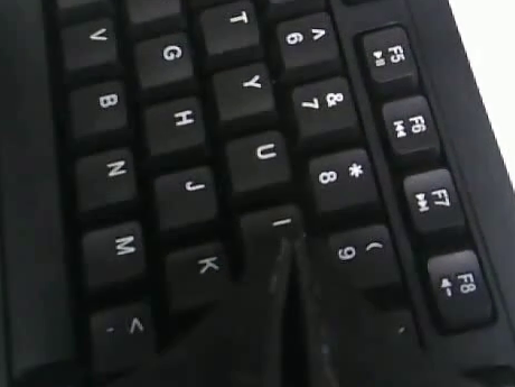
Along the tool axis, the keyboard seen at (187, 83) sits beyond the tool tip by 36 mm.
Along its own axes, the gripper should go toward the keyboard by 26 mm to the left and 41 mm up.
